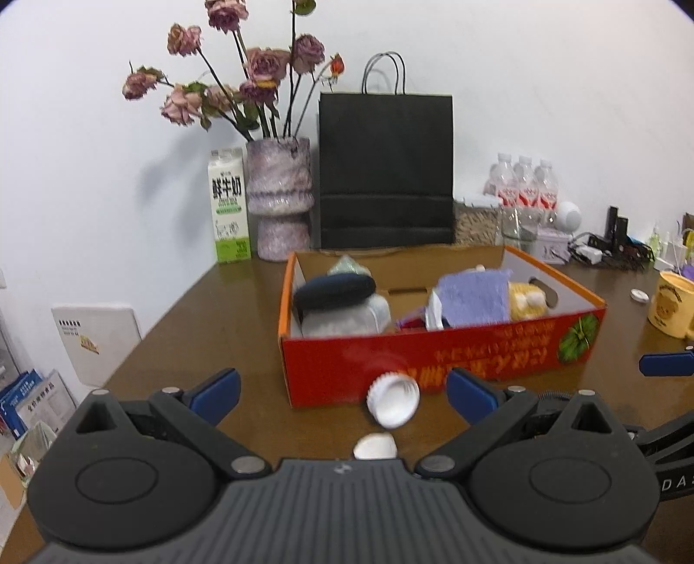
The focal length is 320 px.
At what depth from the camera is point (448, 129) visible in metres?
0.521

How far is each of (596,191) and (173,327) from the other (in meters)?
1.016

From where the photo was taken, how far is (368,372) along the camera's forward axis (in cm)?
24.4

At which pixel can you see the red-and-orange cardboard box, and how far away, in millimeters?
(433, 360), 245 millimeters

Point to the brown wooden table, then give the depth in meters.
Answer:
[195,329], 0.384 meters

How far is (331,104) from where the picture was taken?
1.709 feet

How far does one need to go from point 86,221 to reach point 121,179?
0.188 metres

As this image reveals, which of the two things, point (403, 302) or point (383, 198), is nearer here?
point (403, 302)

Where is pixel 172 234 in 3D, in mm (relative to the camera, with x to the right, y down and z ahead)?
(-427, -138, 717)

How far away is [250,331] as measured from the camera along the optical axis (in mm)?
380

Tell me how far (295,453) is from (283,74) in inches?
20.79

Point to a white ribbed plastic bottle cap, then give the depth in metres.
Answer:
[394,400], 0.237 metres

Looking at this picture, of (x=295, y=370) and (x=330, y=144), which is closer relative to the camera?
(x=295, y=370)

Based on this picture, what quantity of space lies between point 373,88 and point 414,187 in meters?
0.253

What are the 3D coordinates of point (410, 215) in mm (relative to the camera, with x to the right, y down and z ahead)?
(125, -141, 591)

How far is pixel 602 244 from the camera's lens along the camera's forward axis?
2.174 ft

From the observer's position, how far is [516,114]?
60.3 cm

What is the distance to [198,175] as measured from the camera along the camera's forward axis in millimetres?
664

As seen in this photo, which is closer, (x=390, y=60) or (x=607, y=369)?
(x=607, y=369)

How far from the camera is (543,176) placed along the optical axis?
63.3cm
